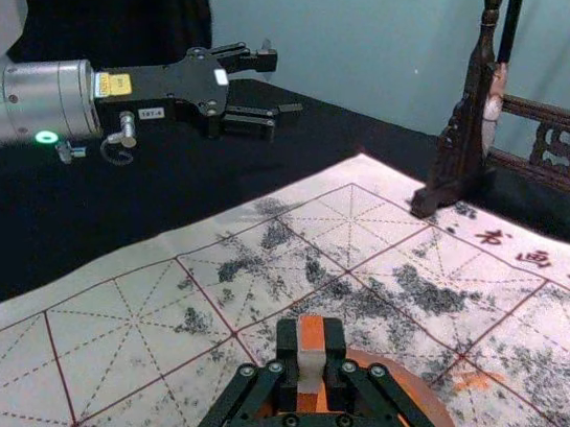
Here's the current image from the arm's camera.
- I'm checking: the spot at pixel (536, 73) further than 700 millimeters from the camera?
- nope
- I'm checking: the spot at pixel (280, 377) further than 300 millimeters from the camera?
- nope
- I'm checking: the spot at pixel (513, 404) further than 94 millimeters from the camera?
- yep
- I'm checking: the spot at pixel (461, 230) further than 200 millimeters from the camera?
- yep
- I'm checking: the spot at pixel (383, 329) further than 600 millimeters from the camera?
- nope
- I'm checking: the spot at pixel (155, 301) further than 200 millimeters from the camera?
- yep
